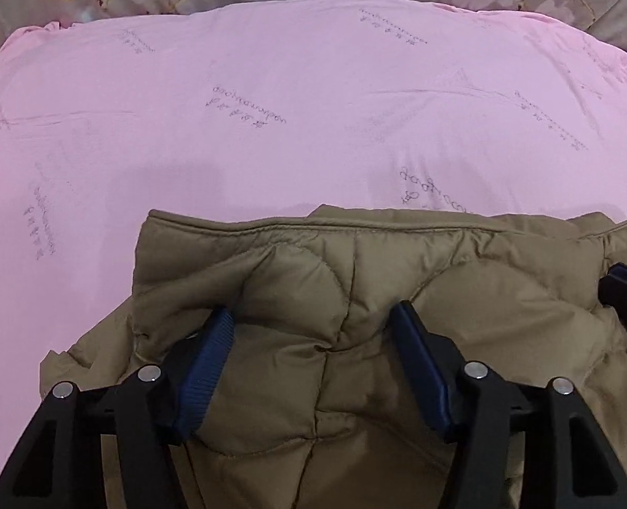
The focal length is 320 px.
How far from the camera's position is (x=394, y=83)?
29.3 centimetres

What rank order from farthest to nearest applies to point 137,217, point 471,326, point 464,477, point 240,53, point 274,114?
1. point 240,53
2. point 274,114
3. point 137,217
4. point 471,326
5. point 464,477

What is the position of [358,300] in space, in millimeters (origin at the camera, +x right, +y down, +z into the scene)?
(17, 17, 119)

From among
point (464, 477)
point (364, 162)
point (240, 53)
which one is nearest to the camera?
point (464, 477)

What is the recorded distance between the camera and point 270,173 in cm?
24.0

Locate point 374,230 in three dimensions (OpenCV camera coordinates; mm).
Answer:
(24, -9, 125)

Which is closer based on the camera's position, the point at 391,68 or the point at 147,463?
the point at 147,463

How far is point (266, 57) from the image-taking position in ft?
1.03

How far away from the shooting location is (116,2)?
0.33 metres

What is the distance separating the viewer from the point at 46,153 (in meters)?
0.23

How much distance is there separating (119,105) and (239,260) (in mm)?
281

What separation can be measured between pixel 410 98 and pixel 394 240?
0.23 metres

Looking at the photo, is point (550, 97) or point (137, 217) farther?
point (550, 97)

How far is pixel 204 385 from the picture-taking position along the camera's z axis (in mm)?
86

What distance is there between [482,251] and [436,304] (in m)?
0.03

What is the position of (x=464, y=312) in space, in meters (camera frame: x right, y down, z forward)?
(0.059, 0.024, 0.116)

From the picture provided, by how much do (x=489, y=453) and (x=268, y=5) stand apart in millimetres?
533

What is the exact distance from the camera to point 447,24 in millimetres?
350

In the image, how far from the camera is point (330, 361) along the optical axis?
128mm

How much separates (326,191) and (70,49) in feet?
1.40

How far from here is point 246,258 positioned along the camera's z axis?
0.11 metres

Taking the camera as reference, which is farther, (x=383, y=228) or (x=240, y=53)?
(x=240, y=53)

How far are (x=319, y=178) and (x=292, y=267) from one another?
13.8 cm
